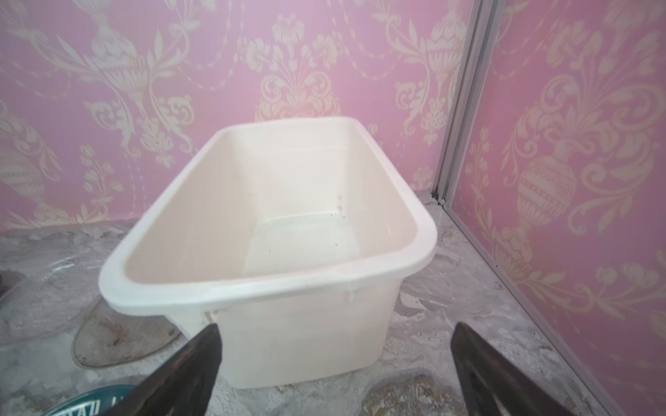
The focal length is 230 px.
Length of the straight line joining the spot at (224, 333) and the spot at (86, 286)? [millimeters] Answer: 370mm
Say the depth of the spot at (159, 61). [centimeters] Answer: 39cm
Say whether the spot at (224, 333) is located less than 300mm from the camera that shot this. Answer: yep
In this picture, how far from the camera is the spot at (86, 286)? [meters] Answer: 0.37m
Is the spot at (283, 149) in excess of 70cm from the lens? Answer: nope
